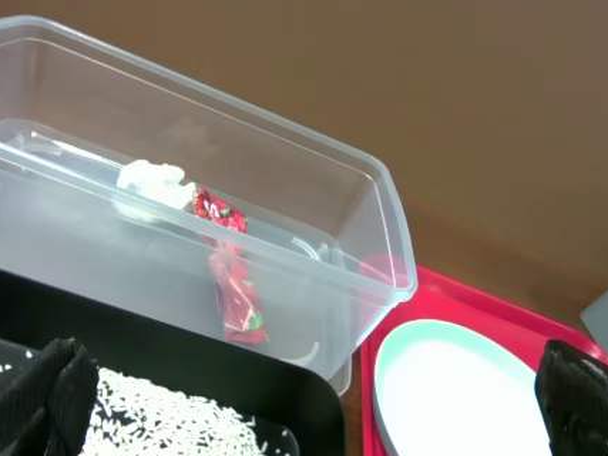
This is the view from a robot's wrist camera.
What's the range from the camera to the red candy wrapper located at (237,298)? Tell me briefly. The distance from the camera to the red candy wrapper located at (237,298) is 26.0 cm.
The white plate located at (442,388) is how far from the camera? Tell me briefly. The white plate located at (442,388) has a depth from the camera of 35.2 cm.
